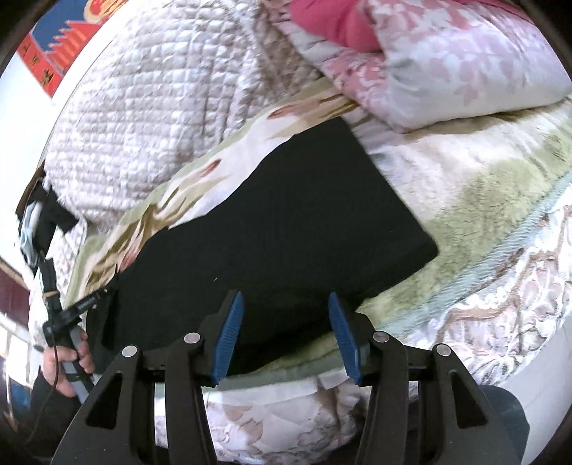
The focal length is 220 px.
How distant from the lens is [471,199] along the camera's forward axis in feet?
0.36

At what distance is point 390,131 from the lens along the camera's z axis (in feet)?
0.67

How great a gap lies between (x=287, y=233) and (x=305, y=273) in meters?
0.04

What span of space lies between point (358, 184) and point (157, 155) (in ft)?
1.74

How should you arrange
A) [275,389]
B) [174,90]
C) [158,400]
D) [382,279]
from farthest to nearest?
[174,90], [158,400], [275,389], [382,279]

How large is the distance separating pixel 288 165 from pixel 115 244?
0.52 m

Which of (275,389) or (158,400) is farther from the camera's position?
(158,400)

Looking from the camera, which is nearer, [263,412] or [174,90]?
[263,412]

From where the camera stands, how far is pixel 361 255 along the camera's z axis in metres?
0.13

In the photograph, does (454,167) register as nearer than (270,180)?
Yes

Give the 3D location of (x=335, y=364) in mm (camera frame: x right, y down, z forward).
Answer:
(33, 82, 127)

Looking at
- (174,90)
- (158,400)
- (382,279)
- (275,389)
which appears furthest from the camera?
(174,90)

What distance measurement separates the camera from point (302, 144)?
19.7 centimetres

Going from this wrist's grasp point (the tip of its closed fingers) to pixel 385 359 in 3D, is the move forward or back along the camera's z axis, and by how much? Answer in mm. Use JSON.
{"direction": "back", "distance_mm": 67}

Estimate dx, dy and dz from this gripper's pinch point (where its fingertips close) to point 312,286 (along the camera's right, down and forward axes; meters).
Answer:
(0.017, -0.007, 0.008)

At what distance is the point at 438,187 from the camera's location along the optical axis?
0.432 feet

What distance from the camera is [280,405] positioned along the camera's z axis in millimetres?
139

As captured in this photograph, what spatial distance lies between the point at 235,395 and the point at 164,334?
0.10 metres

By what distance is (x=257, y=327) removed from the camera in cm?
14.4

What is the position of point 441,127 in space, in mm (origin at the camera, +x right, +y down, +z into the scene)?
(156, -112, 157)

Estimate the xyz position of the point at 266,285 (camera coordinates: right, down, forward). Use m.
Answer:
(-0.013, 0.033, 0.154)

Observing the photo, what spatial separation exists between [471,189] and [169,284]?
0.29m

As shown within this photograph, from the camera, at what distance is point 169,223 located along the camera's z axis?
360 mm

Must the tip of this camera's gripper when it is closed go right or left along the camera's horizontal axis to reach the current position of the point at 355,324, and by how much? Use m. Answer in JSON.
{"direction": "right", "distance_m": 0.029}

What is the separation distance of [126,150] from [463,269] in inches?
27.79

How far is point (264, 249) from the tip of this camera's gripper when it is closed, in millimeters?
56

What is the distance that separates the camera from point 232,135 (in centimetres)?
44.0
